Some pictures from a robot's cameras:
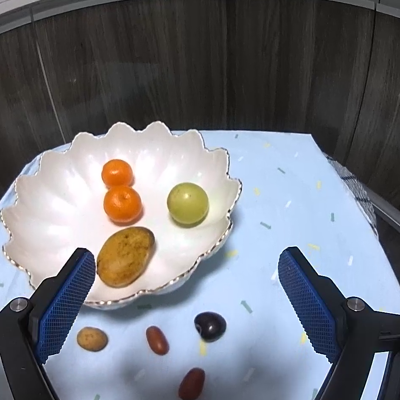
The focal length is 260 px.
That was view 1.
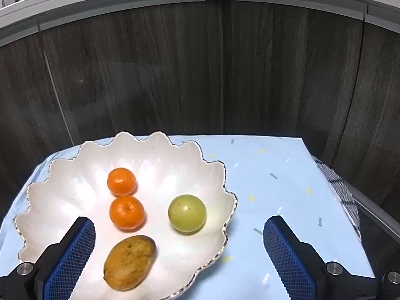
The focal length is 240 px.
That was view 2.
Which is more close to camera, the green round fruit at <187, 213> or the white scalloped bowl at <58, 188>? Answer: the green round fruit
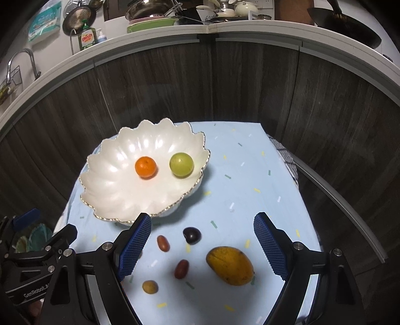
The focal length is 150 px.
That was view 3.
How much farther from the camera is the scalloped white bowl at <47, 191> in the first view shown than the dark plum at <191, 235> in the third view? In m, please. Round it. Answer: 0.11m
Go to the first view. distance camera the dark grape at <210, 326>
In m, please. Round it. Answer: 0.20m
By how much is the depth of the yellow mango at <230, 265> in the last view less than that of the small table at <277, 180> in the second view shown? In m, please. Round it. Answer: 0.19m
